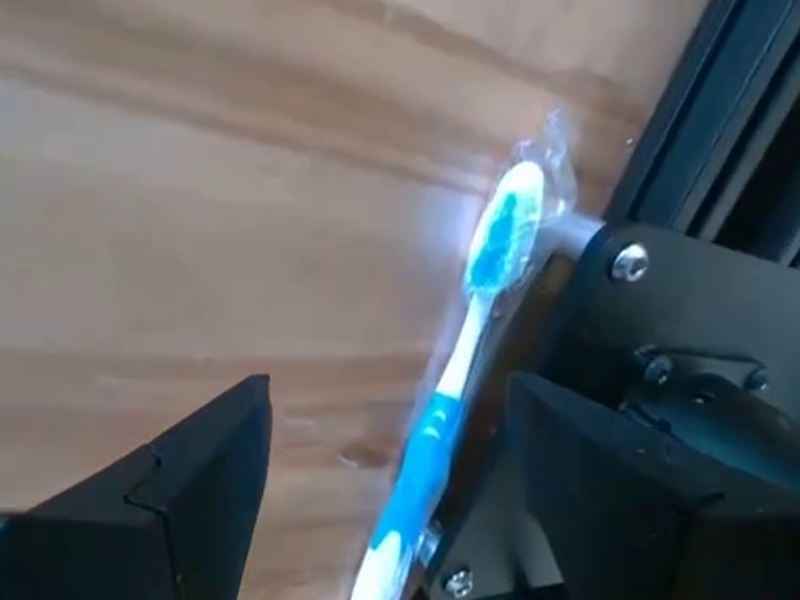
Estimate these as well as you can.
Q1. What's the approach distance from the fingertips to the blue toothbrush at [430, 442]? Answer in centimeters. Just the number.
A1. 3.0

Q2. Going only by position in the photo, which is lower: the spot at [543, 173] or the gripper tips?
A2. The gripper tips

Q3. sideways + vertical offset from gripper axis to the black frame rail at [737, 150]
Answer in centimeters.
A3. right 9.2; up 4.3

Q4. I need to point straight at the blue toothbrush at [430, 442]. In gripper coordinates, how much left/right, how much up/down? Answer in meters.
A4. right 0.012; down 0.034

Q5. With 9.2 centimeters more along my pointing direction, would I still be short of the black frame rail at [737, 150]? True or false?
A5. False

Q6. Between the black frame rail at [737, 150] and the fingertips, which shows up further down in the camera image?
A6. The fingertips

